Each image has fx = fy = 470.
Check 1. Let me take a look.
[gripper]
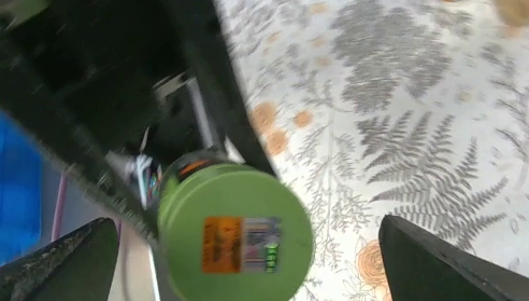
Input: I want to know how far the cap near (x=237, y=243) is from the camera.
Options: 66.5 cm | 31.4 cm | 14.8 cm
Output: 14.8 cm
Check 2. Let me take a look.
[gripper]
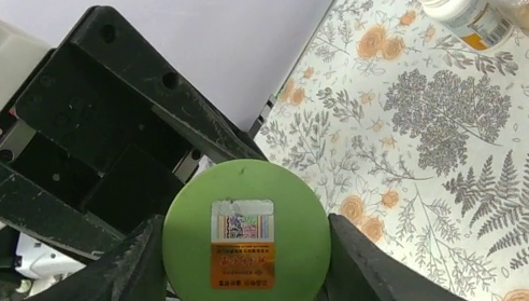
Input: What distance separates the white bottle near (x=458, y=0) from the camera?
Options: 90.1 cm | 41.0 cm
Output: 41.0 cm
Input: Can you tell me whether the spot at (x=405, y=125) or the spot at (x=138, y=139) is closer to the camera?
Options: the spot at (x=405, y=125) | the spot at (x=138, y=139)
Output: the spot at (x=138, y=139)
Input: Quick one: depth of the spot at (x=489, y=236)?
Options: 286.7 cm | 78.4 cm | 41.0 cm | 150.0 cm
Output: 41.0 cm
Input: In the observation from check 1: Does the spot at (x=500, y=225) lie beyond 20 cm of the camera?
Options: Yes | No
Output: Yes
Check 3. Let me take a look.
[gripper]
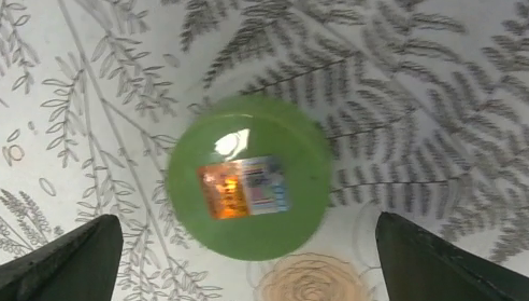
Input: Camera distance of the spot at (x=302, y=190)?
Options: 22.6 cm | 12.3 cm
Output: 12.3 cm
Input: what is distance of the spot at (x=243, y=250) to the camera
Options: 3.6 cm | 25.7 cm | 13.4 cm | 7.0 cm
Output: 13.4 cm
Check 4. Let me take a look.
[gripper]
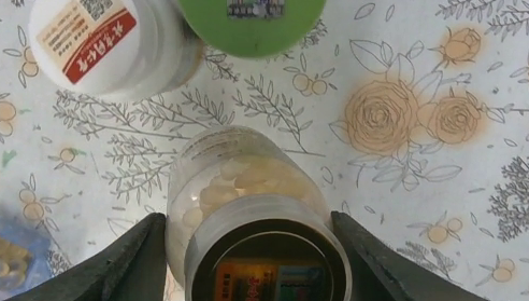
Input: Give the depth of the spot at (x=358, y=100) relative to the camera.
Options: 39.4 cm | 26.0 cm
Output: 26.0 cm
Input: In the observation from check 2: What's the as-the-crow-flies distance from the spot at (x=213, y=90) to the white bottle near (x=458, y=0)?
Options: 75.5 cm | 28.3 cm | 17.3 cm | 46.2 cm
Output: 46.2 cm
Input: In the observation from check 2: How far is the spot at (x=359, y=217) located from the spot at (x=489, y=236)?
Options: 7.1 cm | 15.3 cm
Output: 15.3 cm
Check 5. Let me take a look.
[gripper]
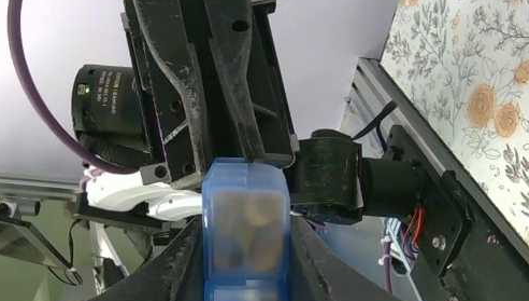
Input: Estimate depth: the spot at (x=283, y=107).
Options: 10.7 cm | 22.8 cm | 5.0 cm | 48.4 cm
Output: 22.8 cm
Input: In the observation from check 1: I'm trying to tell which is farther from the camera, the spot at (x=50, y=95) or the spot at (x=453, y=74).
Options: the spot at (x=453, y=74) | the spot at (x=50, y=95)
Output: the spot at (x=453, y=74)
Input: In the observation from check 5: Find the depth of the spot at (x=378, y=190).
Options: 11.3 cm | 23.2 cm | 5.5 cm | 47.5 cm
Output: 47.5 cm
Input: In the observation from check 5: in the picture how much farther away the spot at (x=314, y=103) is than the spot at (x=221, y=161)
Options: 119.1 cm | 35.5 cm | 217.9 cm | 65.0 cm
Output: 65.0 cm
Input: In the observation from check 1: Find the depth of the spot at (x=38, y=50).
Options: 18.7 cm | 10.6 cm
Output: 18.7 cm
